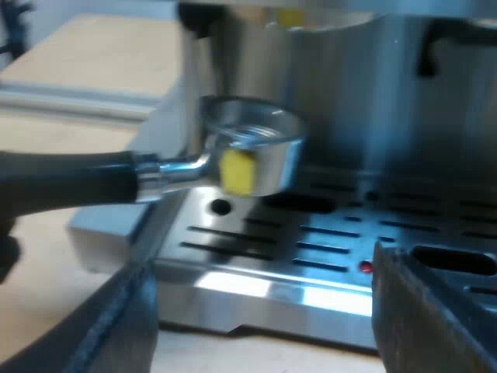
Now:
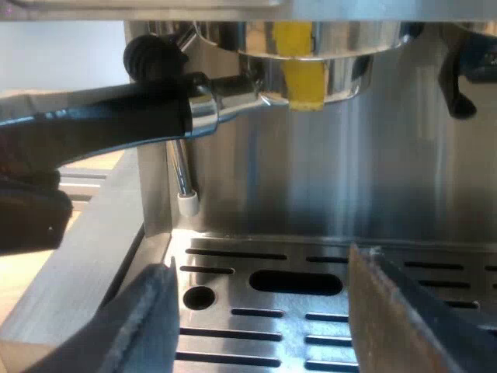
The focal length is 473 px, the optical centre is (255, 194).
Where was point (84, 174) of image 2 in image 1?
[140, 100]
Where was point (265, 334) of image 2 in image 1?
[264, 238]
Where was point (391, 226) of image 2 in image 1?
[386, 163]
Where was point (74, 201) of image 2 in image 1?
[130, 123]
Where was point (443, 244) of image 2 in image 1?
[430, 182]
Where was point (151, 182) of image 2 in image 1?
[189, 112]
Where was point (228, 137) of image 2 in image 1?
[251, 79]
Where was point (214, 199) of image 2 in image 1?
hidden
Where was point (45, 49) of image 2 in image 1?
out of view
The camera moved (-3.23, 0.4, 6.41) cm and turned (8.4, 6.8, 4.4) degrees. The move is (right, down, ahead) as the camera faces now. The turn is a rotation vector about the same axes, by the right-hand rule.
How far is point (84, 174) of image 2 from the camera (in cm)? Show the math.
Same point in image 1: (140, 100)
Lens distortion: small
Without the rotation = (140, 100) rotated by (-8.4, -6.8, -4.4) degrees = (77, 180)
Shift in x = 77 − 84 = -7 px, too small to triangulate
Depth by eye ≈ 45.9 cm
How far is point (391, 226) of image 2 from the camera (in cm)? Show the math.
Same point in image 1: (386, 163)
Lens distortion: small
Without the rotation = (386, 163) rotated by (-8.4, -6.8, -4.4) degrees = (327, 225)
Shift in x = 327 − 391 = -64 px
Pixels from centre = 327 − 255 = 72 px
Depth = (focal length × move right − pixels from centre × move ahead) / shift = (473 × (-3.23) − 72 × 6.41) / (-64) = (-1527.79 − 461.52) / (-64) = -1989.31 / (-64) = 31.1 cm
